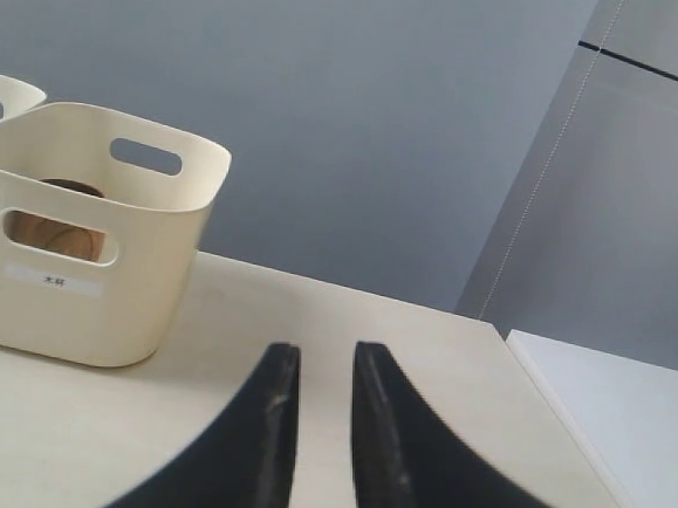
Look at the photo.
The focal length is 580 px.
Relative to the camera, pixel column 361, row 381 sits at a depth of 0.103 m.
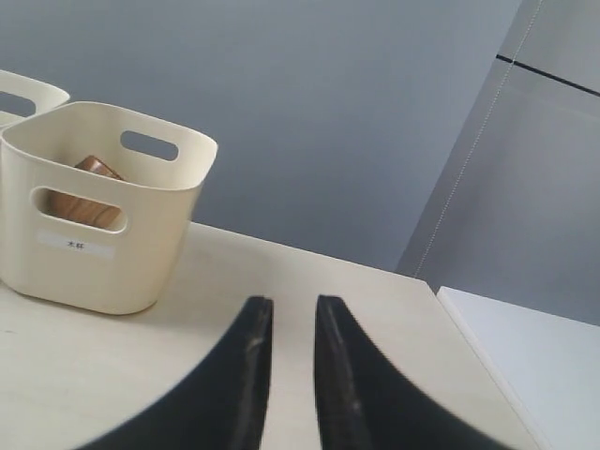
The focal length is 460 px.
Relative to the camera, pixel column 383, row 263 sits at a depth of 1.133 m.
